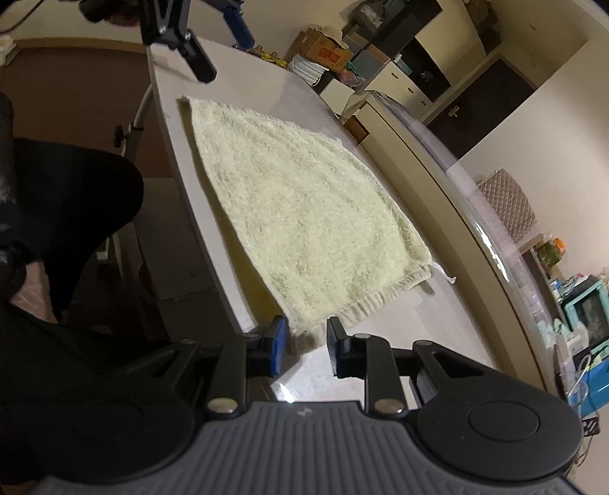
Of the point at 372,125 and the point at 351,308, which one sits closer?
the point at 351,308

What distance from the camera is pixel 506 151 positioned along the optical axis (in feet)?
4.577

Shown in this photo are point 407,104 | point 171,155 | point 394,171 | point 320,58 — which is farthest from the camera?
point 407,104

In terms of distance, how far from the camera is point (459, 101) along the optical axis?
273.5 cm

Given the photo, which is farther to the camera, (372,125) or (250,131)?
(372,125)

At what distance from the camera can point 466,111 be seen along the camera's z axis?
270.3 centimetres

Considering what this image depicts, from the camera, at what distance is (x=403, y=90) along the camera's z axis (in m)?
2.493

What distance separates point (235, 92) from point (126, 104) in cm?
118.9

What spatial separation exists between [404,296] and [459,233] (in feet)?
0.699

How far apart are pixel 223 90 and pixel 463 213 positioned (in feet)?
1.321

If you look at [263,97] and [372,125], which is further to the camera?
[372,125]

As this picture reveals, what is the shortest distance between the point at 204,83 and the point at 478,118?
11.514 ft

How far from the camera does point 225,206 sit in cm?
19.5

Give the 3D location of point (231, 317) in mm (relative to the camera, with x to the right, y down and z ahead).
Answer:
(-44, 35, 160)

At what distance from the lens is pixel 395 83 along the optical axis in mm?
2356

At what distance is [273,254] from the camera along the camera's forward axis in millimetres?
198

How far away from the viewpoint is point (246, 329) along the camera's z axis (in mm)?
157

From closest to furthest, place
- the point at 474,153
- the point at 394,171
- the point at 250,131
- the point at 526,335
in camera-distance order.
the point at 250,131 → the point at 526,335 → the point at 394,171 → the point at 474,153

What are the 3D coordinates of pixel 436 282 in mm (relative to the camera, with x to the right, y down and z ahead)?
(183, 34, 367)

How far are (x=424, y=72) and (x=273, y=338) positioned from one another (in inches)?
146.19

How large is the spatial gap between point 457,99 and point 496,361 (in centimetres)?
357.7

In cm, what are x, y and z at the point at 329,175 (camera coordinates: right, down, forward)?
(2.8, -10.0, 32.9)

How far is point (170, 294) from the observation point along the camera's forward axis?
43.8 cm
